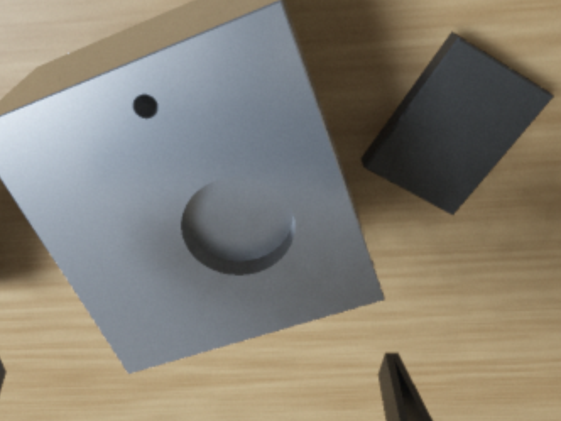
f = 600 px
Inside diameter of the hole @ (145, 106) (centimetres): 0.7 cm
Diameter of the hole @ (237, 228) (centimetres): 3.5 cm
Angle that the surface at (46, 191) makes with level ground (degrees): 0 deg
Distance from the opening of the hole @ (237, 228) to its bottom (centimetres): 0.8 cm
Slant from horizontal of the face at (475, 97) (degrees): 0 deg
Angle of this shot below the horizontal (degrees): 61 deg
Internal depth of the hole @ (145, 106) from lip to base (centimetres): 1.1 cm
